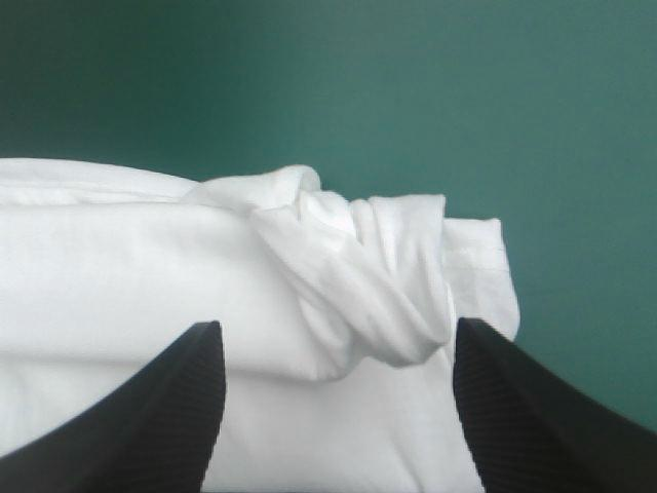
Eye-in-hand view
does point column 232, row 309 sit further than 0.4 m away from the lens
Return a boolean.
False
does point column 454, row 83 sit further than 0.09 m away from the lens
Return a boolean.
True
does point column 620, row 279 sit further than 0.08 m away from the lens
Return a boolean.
True
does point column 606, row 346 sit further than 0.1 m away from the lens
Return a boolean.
True
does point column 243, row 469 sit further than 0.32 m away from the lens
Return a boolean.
False
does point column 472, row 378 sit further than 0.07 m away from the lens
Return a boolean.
True
